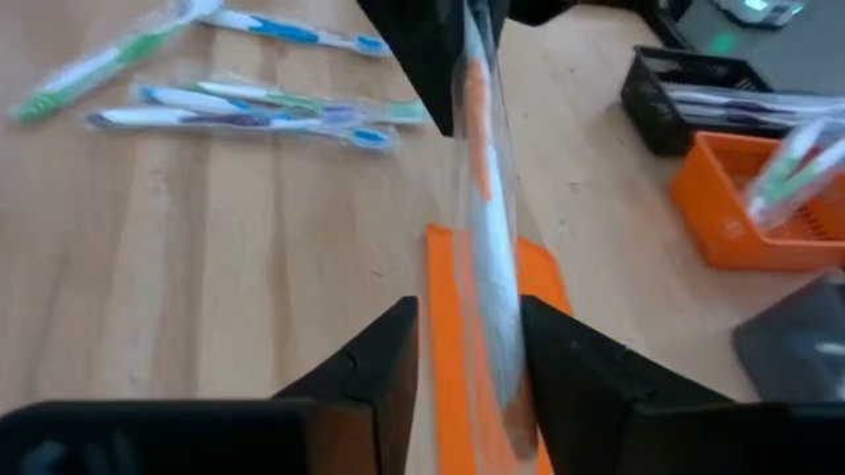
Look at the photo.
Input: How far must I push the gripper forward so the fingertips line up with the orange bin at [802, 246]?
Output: ~19.2 centimeters
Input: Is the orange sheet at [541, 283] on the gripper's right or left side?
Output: Right
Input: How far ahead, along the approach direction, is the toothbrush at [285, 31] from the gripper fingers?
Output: ~32.6 centimeters
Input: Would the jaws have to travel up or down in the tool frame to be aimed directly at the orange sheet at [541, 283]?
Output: Down
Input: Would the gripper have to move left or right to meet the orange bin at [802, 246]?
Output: Right
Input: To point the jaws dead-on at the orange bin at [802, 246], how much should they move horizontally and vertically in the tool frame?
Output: Right: 26.5 centimeters, down: 5.7 centimeters
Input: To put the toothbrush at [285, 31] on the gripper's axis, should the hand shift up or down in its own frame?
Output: Up
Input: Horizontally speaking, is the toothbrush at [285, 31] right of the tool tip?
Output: Nope
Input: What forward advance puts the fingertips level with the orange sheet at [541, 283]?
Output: ~17.5 centimeters
